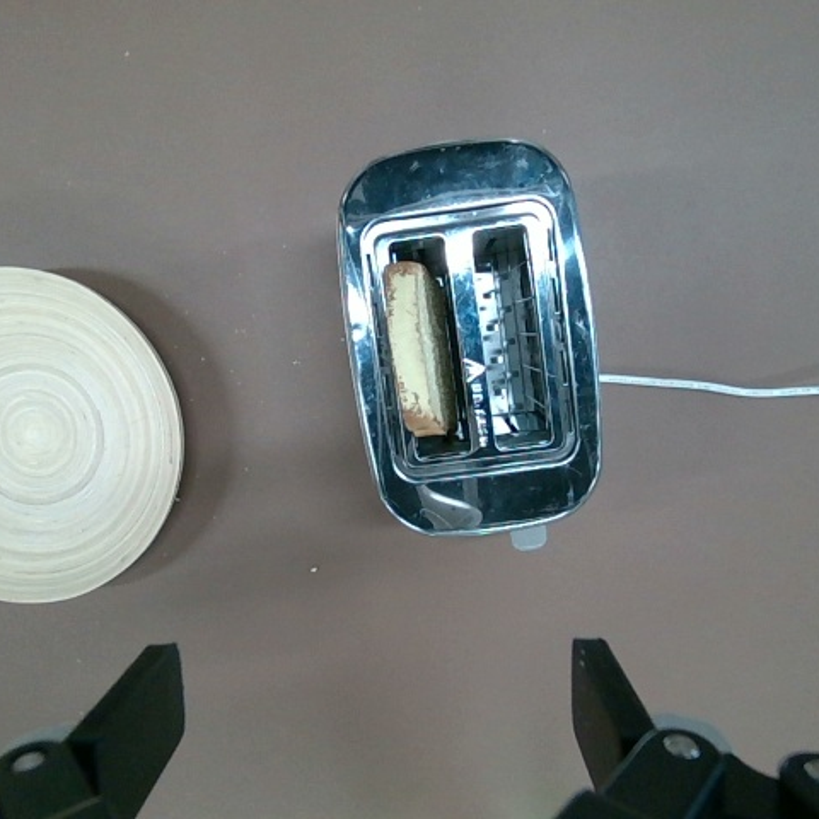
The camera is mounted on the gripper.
Input: Please determine the vector pointing from the gripper's fingertips to the toaster, with components in centimetres along the camera axes (x right, y down, z forward).
Output: [3.5, -20.8, 23.9]
Input: From the spot where the gripper fingertips meet, where is the toast? I want three numbers in centimetres, along the camera axes x right, y down, z forward.
Output: [1.1, -9.7, 22.1]
